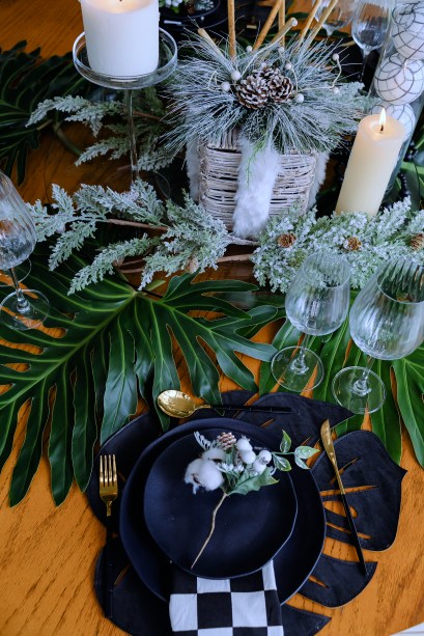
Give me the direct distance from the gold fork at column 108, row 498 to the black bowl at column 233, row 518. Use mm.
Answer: 164 mm
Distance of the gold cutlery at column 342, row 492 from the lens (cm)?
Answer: 121.9 cm
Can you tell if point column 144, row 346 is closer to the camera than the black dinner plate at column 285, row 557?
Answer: no
